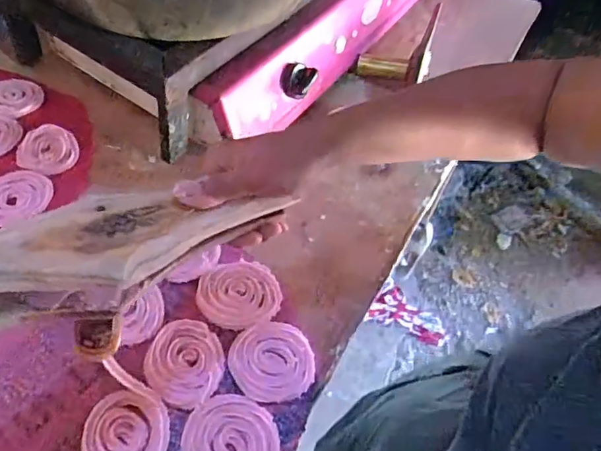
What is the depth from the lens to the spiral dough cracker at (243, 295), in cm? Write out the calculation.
Edge pixels: (195, 296), (282, 296)
True size across the line of sight ≈ 8.8 cm
Size in the image = 282 - 195 = 87 px
Focal length ≈ 490 px
Depth = focal length · true size / size in the image = 490 · 8.8 / 87 = 49.6 cm
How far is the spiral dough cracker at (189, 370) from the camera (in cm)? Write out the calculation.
Edge pixels: (184, 319), (184, 410)
True size across the line of sight ≈ 8.2 cm
Size in the image = 410 - 319 = 91 px
Depth = focal length · true size / size in the image = 490 · 8.2 / 91 = 44.2 cm
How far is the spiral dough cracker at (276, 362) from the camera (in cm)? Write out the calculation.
Edge pixels: (227, 362), (315, 362)
True size across the line of sight ≈ 8.0 cm
Size in the image = 315 - 227 = 88 px
Depth = focal length · true size / size in the image = 490 · 8.0 / 88 = 44.5 cm
